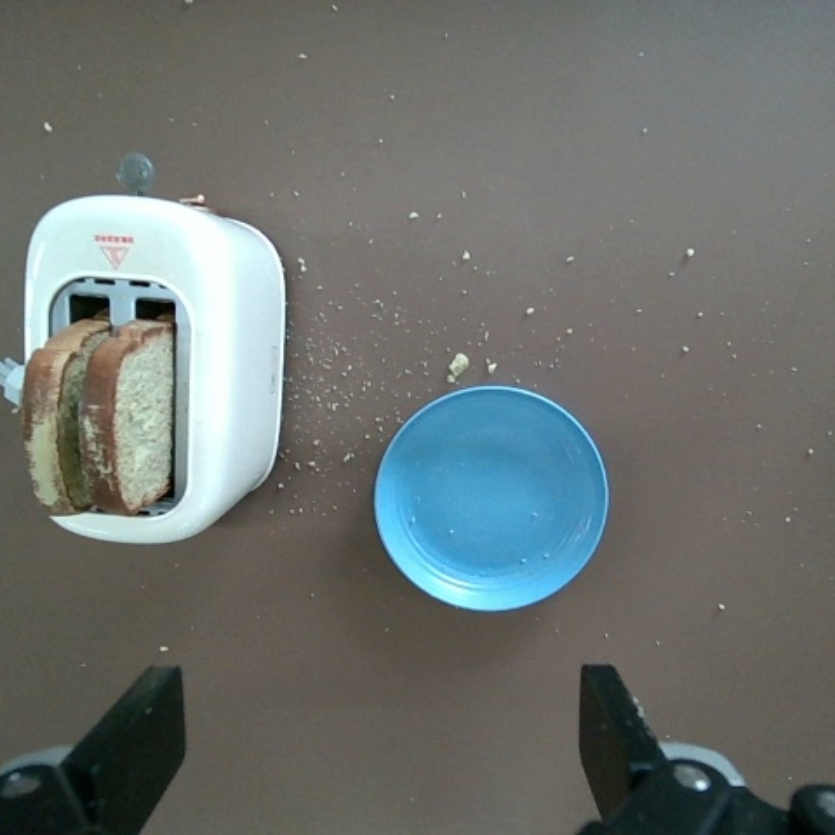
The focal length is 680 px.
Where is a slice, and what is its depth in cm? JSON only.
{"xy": [129, 381], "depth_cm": 36.4}
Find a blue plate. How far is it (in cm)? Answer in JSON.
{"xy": [493, 494], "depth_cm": 58.8}
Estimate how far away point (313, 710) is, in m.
0.632
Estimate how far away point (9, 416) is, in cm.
58.5
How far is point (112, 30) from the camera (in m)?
0.530
